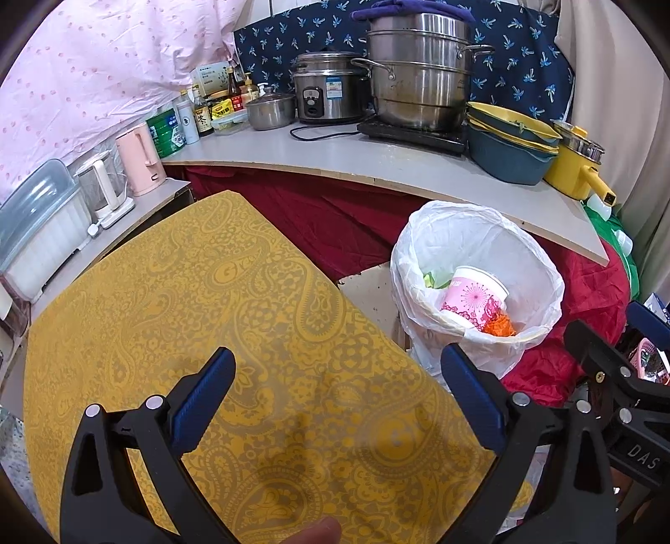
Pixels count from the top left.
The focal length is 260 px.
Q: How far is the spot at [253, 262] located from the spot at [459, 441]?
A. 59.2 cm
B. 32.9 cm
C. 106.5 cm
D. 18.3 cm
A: B
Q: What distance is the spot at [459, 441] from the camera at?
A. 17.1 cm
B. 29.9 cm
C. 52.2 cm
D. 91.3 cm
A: A
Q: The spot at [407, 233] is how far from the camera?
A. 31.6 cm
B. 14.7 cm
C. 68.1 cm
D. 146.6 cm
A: A
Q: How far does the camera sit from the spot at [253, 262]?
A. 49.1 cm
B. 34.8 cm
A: B
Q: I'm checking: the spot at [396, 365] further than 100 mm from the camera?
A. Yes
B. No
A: A
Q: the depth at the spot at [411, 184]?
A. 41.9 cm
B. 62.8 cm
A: A
